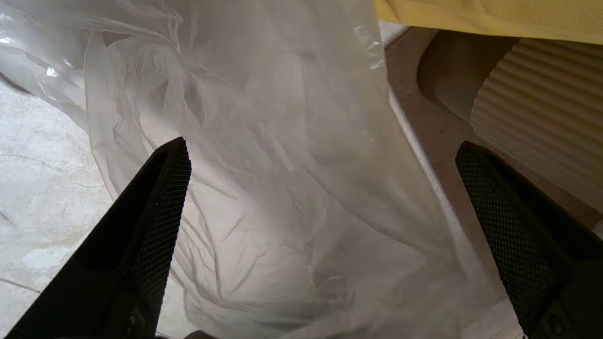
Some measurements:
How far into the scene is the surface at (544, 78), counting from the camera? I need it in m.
0.348 meters
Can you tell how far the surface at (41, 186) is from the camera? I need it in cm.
37.6 centimeters
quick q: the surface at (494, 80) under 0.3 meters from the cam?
no
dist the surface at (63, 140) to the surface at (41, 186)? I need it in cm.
5.7 centimeters
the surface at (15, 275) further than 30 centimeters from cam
yes
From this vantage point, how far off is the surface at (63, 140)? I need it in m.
0.361 meters
